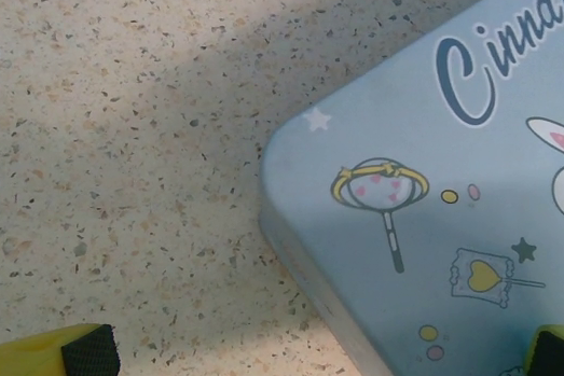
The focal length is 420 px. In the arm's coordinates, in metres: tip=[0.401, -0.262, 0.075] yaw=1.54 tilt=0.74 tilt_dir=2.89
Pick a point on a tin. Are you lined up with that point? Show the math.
Tin: at (486, 152)
Spot straight below the gripper: (286, 328)
Offset right in the picture ≈ 0.038 m
Offset up in the picture ≈ 0.044 m
Picture right, in the arm's axes = (cos(yaw), sin(yaw)) = (cos(1.54), sin(1.54)) = (0.031, 1.000)
Picture up, in the arm's axes = (-sin(yaw), cos(yaw)) = (-1.000, 0.031)
Move = offset right * picture right + offset up * picture up = 0.038 * (0.031, 1.000) + 0.044 * (-1.000, 0.031) = (-0.043, 0.039) m
New position = tip + move = (0.401, -0.262) + (-0.043, 0.039) = (0.358, -0.223) m
Distance to move = sqrt((-0.043)^2 + 0.039^2) = 0.058 m
Lined up (within 0.02 m)? 0.058 >= 0.02, so no
